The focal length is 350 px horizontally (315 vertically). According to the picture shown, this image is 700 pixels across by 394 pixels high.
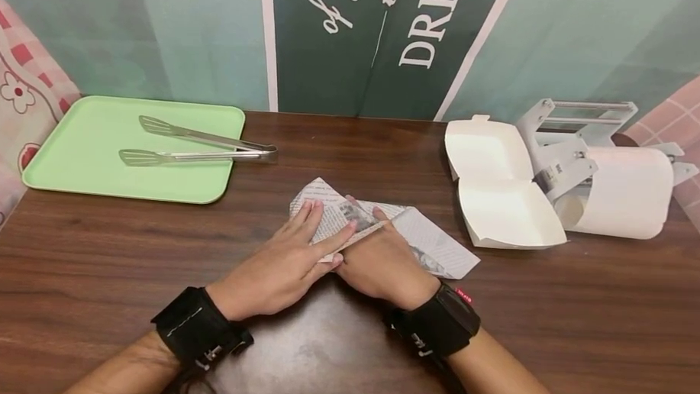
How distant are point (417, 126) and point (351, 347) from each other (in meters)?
0.422

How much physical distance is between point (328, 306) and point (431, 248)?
165mm

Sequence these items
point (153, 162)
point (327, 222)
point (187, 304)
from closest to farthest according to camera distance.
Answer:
point (187, 304)
point (327, 222)
point (153, 162)

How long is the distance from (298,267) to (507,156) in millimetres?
403

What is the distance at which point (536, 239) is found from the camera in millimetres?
500

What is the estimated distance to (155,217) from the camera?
18.48 inches

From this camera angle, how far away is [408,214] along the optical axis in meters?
0.527

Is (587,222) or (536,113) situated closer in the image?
(587,222)

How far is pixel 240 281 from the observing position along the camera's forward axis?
35.0 cm

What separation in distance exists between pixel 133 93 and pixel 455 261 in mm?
604

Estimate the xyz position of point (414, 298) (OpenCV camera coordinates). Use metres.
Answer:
(0.062, 0.111, 0.367)

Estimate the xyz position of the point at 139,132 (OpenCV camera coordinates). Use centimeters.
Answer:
(-34.5, -11.7, 53.2)

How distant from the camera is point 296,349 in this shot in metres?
0.416

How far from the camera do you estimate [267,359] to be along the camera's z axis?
1.326 ft

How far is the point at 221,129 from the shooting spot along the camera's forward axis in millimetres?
558

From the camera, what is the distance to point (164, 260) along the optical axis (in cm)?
43.9

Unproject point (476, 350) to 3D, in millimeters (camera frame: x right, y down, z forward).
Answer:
(113, 154, 350)

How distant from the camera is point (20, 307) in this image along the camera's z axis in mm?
379

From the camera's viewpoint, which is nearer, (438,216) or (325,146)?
(438,216)

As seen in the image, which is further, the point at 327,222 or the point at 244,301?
the point at 327,222

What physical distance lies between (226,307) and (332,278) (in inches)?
6.48

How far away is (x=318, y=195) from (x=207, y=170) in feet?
0.603

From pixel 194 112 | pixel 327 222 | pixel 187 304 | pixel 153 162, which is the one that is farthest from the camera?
pixel 194 112
